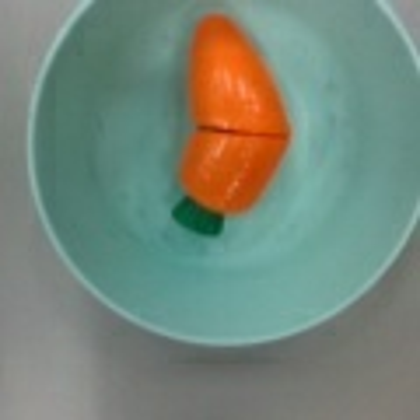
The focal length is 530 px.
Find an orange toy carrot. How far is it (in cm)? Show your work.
Position in the image: (243, 134)
Endpoints: (229, 210), (245, 40)
Span in pixels = sqrt((245 - 229)^2 + (210 - 40)^2) = 171 px
Physical span ≈ 5.9 cm
Depth = focal length * physical span / span in pixels = 530 * 5.9 / 171 = 18.3 cm
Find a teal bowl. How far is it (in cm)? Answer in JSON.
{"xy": [110, 124], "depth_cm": 20.4}
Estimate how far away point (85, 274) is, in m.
0.18
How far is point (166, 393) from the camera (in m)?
0.25
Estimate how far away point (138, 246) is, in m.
0.21
